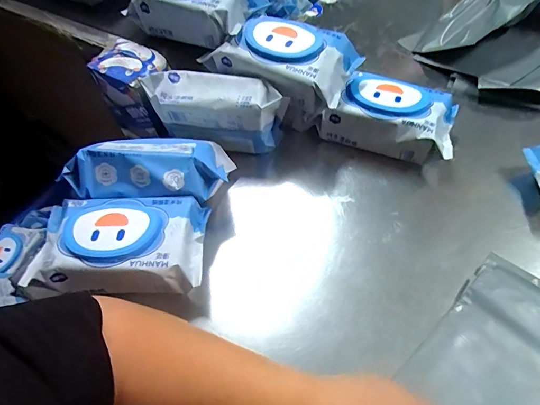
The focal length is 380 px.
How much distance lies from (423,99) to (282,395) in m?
0.416

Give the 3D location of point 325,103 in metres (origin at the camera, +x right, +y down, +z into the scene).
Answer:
(0.071, -0.128, 0.497)

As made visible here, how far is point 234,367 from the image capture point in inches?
12.36

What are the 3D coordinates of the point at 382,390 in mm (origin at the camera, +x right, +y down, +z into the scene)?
(92, 154, 314)

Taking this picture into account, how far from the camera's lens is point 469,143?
0.572m

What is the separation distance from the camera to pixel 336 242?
48.4cm

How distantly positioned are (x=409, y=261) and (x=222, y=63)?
0.357 meters

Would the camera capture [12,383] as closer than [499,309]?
Yes

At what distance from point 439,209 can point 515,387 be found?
21.4 centimetres

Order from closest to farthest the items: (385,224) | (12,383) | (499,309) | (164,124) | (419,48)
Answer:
(12,383) → (499,309) → (385,224) → (164,124) → (419,48)

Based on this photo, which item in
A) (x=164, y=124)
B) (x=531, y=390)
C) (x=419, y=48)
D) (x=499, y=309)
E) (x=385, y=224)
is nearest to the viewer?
(x=531, y=390)

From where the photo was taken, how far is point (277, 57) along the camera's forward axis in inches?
19.47

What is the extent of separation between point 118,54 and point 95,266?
0.337 metres

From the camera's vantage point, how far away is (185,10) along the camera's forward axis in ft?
1.732

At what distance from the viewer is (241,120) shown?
1.708ft

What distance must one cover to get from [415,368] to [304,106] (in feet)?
1.119

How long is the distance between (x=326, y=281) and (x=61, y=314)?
11.04 inches

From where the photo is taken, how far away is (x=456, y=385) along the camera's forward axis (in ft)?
1.220

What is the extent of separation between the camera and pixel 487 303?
41.9cm

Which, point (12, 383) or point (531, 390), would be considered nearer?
point (12, 383)

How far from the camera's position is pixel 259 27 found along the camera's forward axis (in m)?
0.515

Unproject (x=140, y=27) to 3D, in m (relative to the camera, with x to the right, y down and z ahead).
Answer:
(-0.209, -0.283, 0.615)

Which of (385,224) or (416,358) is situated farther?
(385,224)
